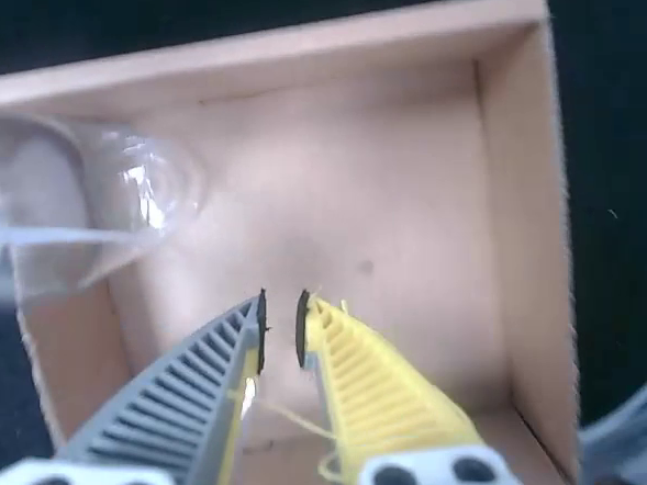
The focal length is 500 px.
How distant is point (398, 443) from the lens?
0.087 metres

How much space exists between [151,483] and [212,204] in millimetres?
129

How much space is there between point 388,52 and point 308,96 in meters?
0.042

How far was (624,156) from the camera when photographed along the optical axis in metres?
0.180

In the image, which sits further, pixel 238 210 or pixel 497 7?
pixel 238 210

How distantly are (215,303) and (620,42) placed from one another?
174mm

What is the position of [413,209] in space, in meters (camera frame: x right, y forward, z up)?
(0.034, 0.188, 0.013)

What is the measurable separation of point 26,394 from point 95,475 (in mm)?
166

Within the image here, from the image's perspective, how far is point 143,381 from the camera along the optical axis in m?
0.095

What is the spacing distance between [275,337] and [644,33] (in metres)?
0.172

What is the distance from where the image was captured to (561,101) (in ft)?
0.585

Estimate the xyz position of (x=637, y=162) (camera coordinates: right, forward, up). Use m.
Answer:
(0.112, 0.181, 0.029)

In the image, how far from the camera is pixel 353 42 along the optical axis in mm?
126

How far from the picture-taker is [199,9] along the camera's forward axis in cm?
17.8

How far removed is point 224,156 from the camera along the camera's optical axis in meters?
0.185

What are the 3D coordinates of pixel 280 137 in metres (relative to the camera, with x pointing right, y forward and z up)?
(-0.016, 0.180, 0.038)

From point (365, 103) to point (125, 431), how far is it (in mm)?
135

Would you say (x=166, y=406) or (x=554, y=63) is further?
(x=554, y=63)

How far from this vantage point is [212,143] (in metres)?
0.184

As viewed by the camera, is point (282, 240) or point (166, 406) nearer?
point (166, 406)

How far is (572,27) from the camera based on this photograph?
0.570ft
